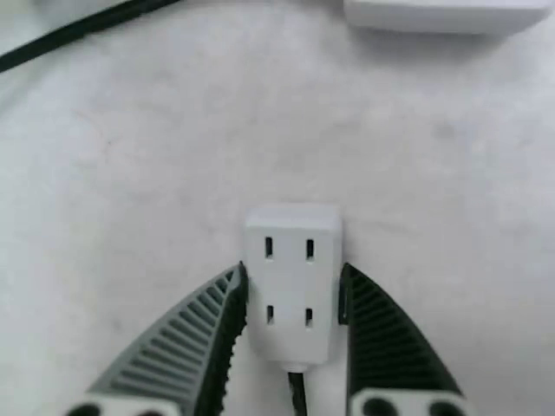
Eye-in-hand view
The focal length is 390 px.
How far off is the white table seen at 131,173 from whoever took this picture? No need to be exact.
~13 centimetres.
Along the viewing direction, how far away is pixel 326,395? No need to be exact.
~14 centimetres.
What depth does the camera see pixel 332,165 at? No need to be exact.
~12 centimetres.
